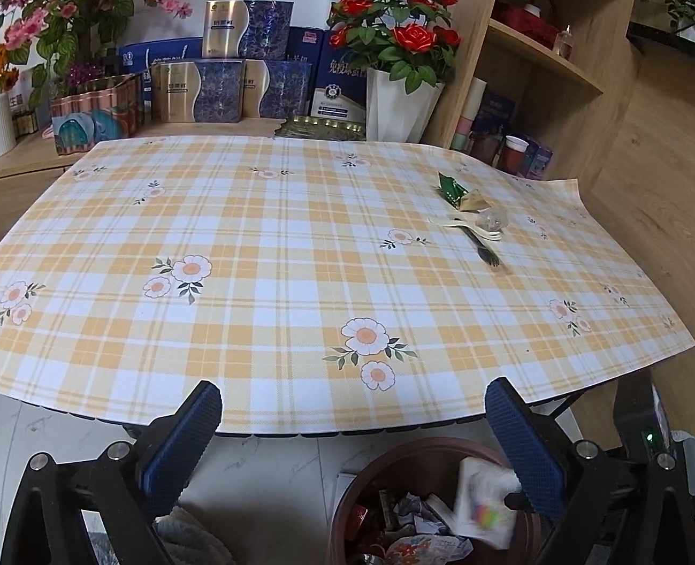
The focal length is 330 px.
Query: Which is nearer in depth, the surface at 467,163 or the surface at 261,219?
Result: The surface at 261,219
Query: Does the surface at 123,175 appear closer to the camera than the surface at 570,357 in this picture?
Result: Nope
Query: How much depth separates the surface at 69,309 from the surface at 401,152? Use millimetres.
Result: 426 mm
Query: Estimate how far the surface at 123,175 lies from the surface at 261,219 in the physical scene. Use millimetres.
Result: 260 mm
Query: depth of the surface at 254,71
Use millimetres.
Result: 677 mm
